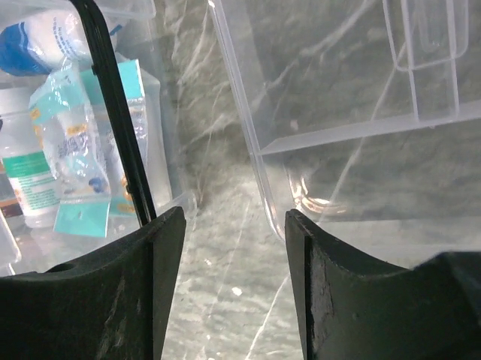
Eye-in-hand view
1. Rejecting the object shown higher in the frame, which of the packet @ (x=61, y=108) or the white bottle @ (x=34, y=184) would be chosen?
the white bottle
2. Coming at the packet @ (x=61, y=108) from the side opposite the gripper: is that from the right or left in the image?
left
